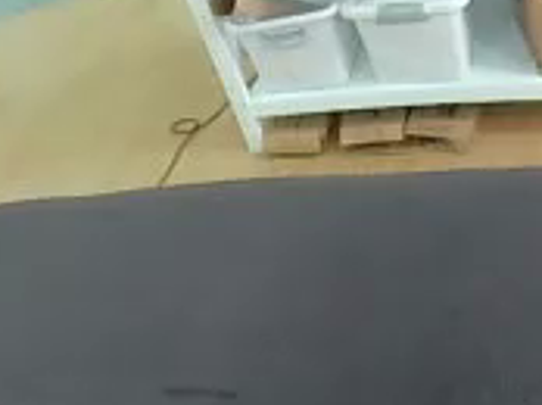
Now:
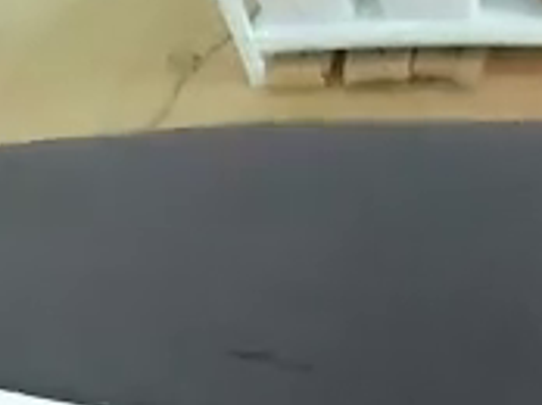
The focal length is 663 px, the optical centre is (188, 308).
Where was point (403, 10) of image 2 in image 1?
[395, 73]
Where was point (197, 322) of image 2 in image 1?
[157, 360]
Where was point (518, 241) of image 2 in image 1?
[460, 276]
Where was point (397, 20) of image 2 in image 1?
[389, 82]
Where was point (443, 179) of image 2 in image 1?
[392, 222]
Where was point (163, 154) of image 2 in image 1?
[137, 208]
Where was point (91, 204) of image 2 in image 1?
[69, 255]
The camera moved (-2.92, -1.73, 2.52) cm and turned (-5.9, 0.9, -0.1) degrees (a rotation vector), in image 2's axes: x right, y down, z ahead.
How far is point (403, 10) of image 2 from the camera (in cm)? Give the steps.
Same point in image 1: (395, 73)
Lens distortion: too large to triangulate
Depth by eye ≈ 132.6 cm
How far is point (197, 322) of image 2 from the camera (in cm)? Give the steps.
Same point in image 1: (157, 360)
Lens distortion: small
Without the rotation = (157, 360) rotated by (5.9, -0.9, 0.1) degrees = (147, 292)
Parallax in x = 147 - 197 = -50 px
Pixels from centre = 147 - 188 = -41 px
Depth = (focal length · move right - pixels from centre · move ahead) / parallax = (663 · (-2.92) - (-41) · 2.52) / (-50) = (-1935.96 - (-103.32)) / (-50) = -1832.64 / (-50) = 36.7 cm
